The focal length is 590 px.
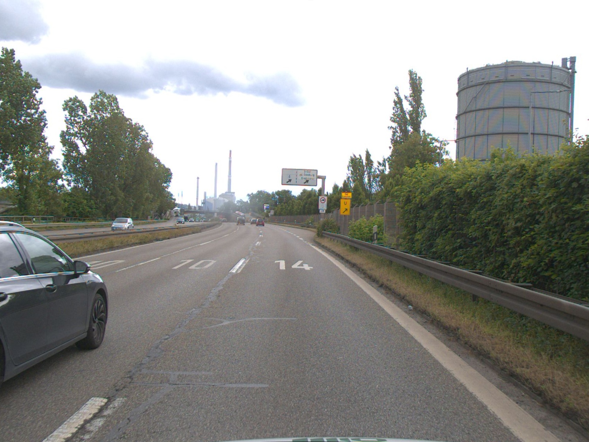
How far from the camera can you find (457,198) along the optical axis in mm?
12666

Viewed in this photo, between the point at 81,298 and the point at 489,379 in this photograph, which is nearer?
the point at 489,379

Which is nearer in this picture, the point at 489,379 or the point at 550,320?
the point at 489,379

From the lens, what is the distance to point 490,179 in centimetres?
1069

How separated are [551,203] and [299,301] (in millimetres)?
4920

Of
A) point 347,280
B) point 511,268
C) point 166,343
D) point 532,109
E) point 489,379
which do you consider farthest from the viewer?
point 532,109

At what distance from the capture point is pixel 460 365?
6295 millimetres

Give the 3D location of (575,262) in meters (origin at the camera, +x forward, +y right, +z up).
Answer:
(7.55, 3.61, -0.51)

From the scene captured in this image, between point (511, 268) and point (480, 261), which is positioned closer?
point (511, 268)

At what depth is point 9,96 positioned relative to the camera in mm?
61634

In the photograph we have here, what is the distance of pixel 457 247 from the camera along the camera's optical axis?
12.7 m

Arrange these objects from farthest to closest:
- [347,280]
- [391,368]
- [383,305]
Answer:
[347,280] > [383,305] > [391,368]

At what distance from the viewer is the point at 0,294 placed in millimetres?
4719

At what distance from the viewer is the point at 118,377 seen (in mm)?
5848

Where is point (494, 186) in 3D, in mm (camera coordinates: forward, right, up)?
(10432, 3544, 580)

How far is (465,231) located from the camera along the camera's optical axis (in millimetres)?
11465

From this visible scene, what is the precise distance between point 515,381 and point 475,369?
50 centimetres

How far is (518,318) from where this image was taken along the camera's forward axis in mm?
7721

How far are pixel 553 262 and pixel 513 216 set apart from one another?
126 cm

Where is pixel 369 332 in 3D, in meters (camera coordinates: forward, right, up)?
(8.17, 1.04, -1.46)

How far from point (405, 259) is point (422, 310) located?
451cm

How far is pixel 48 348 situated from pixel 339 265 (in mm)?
14730

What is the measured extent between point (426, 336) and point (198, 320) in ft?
11.1
